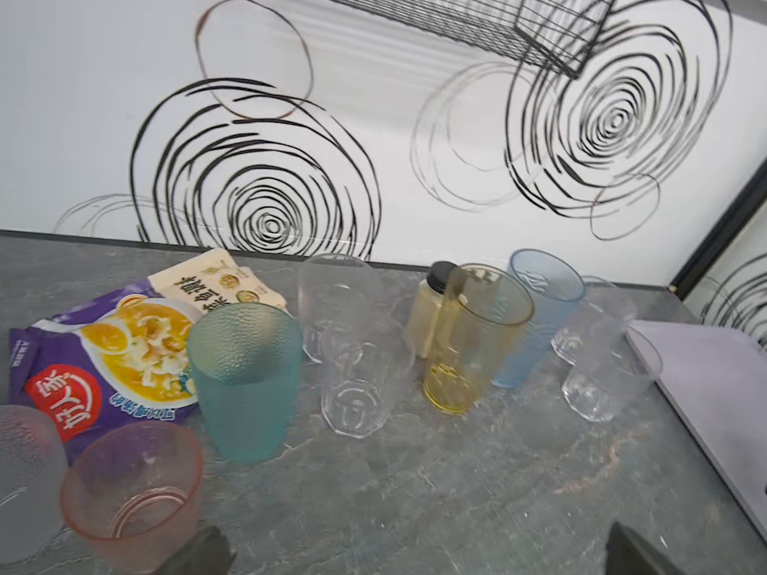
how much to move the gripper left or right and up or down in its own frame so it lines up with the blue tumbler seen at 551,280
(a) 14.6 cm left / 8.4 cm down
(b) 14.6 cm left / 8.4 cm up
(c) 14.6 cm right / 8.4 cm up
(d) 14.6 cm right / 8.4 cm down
d
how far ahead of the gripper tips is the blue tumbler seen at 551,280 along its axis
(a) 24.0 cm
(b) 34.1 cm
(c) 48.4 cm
b
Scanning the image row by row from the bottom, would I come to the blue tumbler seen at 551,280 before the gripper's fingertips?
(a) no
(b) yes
a
